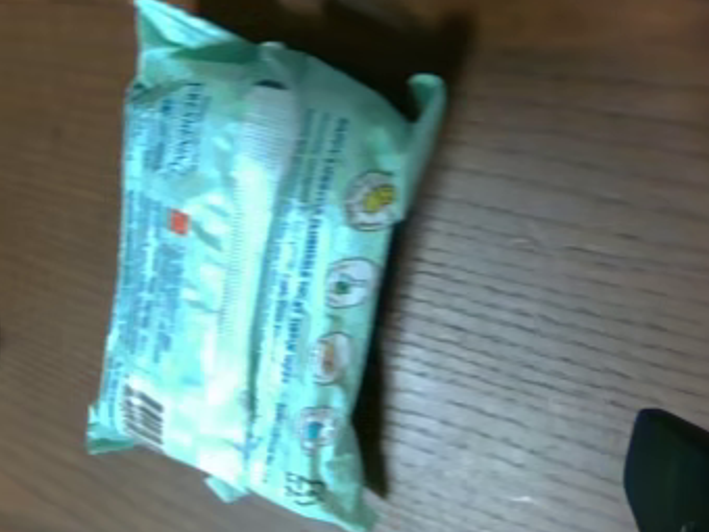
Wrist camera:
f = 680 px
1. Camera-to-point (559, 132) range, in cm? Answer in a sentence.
I'd estimate 14.2 cm.
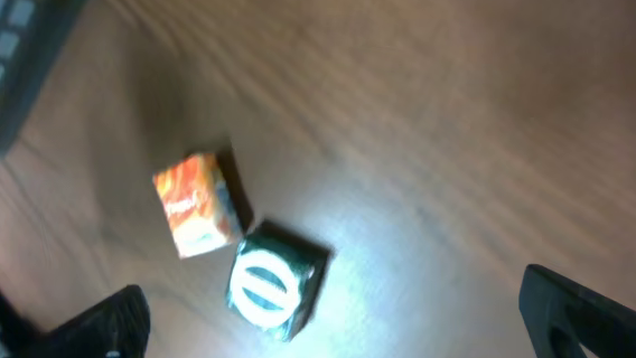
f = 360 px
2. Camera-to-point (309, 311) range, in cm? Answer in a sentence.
I'd estimate 28.4 cm.
